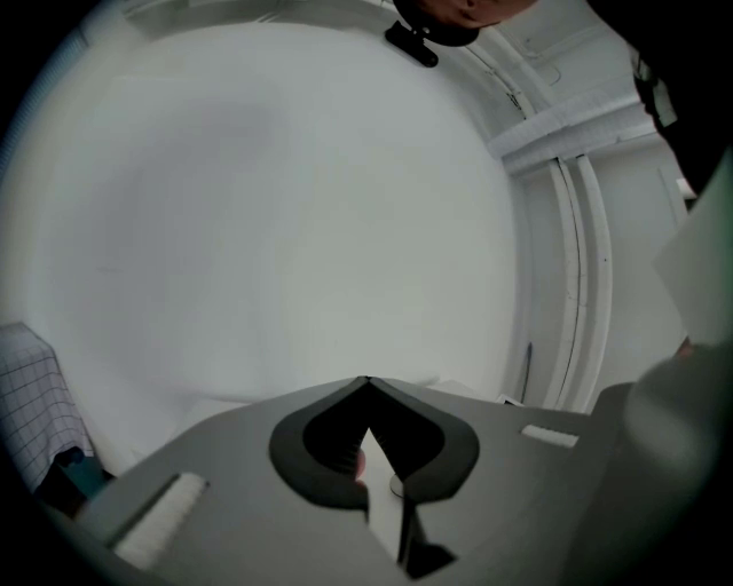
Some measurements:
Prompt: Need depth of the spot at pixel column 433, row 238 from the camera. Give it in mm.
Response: 580 mm

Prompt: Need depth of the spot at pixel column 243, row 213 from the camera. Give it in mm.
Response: 361 mm

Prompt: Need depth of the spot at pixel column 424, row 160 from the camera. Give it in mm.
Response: 565 mm

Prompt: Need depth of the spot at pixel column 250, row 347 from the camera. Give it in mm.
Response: 380 mm

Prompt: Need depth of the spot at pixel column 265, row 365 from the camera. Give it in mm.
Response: 394 mm

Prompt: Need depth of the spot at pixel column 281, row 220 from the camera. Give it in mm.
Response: 398 mm

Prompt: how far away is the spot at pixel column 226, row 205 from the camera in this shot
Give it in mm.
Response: 342 mm

